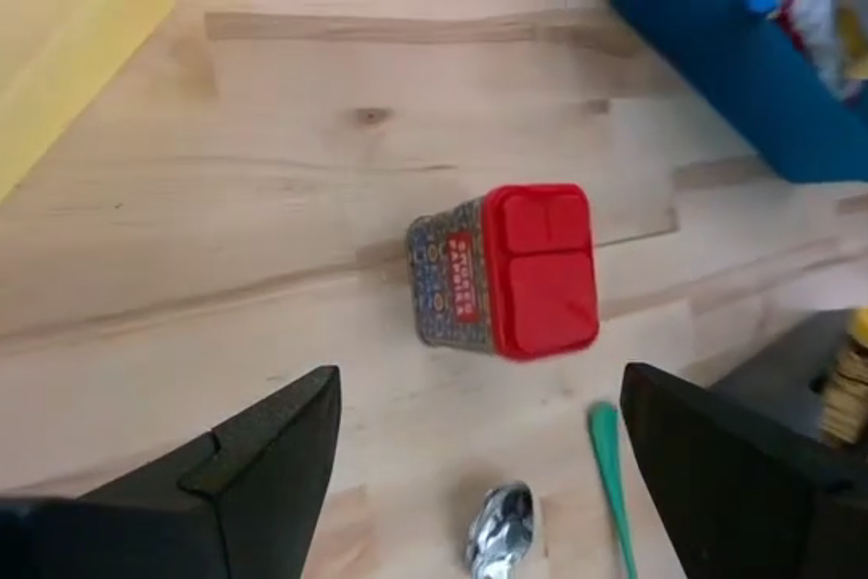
Relative to the gripper, the red flip-top lid is on the right.
As seen in the photo, from the red-lidded spice tin at x=499, y=251 the gripper is off to the left.
Gripper direction (vertical, image) to get away from the red flip-top lid: down.
